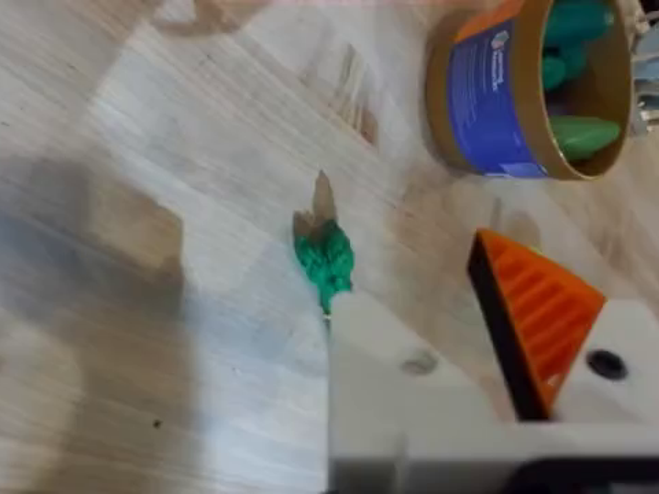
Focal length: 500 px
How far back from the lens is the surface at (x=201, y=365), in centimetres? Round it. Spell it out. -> Twenty-seven centimetres.
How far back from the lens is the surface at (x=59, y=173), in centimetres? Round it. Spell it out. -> Twenty-three centimetres.
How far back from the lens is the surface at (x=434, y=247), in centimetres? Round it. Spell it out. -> Thirty-nine centimetres.
